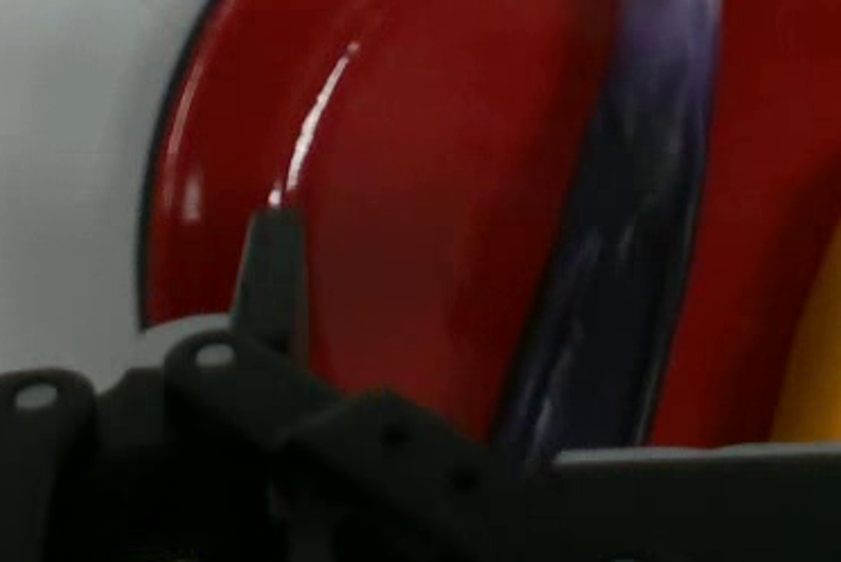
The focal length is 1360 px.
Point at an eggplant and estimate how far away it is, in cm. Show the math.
Pixel: (589, 364)
Edges: (582, 148), (701, 181)
Size in pixels = √((701 − 582)² + (181 − 148)²) = 123 px
True size ≈ 2.8 cm
Distance = focal length × true size / size in pixels = 1360 × 2.8 / 123 = 31.0 cm
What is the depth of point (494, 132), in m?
0.343
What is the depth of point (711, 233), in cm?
33.1
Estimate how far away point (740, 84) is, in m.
0.335
